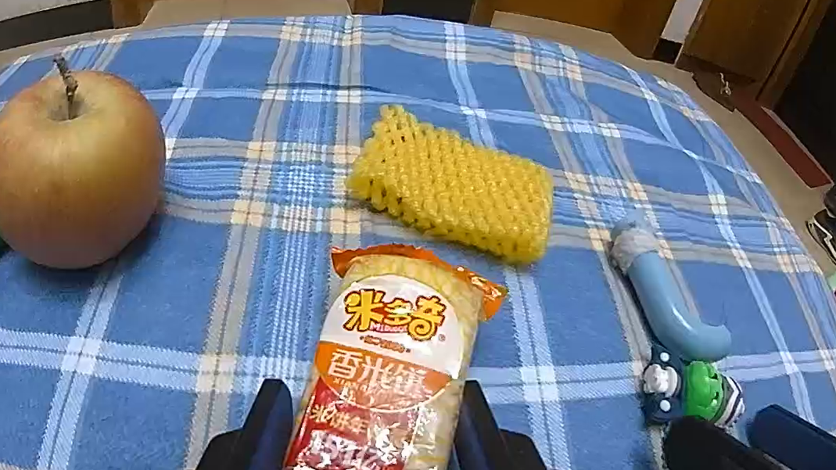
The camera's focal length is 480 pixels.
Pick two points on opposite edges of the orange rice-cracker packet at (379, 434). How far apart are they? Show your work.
Real span ≈ 3.6 cm
Opposite edges: (299, 413), (450, 453)
Span in the image = √((450 - 299)² + (453 - 413)²) = 156 px
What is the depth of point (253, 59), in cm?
24.7
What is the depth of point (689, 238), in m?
0.211
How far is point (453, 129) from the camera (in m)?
0.228
